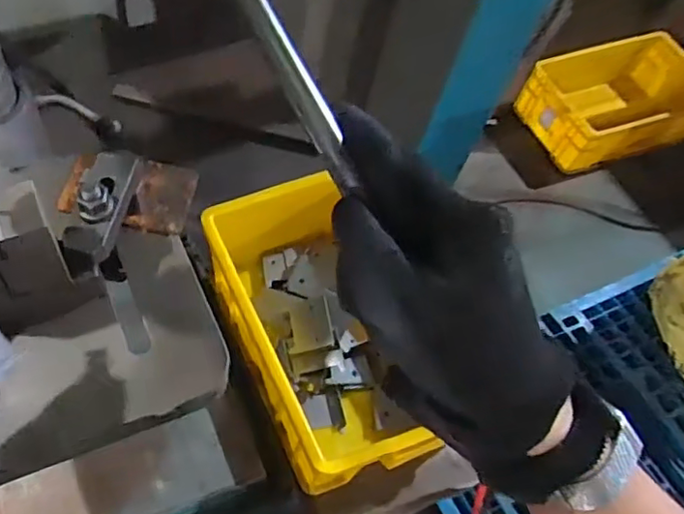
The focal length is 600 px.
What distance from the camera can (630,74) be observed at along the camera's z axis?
2.17m

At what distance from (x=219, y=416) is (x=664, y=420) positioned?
1.26 m

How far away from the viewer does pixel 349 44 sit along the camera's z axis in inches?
56.54

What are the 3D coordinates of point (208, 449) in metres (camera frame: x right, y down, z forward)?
(-0.140, 0.200, 0.596)

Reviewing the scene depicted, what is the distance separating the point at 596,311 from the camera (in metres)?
1.56

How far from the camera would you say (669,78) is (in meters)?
2.21

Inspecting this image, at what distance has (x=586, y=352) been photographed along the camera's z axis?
1.60 m

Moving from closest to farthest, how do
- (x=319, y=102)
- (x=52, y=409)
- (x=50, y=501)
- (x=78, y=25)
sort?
(x=319, y=102), (x=52, y=409), (x=50, y=501), (x=78, y=25)

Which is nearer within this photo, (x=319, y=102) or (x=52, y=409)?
(x=319, y=102)

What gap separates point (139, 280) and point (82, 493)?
0.25m

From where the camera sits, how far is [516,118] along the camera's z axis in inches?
80.88

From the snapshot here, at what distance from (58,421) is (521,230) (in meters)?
1.74

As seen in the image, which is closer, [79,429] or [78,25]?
[79,429]

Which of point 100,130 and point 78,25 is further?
point 78,25

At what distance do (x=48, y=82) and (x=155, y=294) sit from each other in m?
0.62

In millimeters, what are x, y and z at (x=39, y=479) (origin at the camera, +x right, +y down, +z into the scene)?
(-301, 222, 540)

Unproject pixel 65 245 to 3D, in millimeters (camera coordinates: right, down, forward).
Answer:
(-200, -9, 407)

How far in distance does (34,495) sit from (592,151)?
71.19 inches

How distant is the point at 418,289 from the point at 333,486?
498 mm

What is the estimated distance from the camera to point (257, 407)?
0.66 metres

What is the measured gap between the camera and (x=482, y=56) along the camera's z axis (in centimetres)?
112.1

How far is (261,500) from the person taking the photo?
62.3 centimetres

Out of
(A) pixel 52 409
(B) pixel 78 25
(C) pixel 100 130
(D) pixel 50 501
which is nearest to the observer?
(A) pixel 52 409
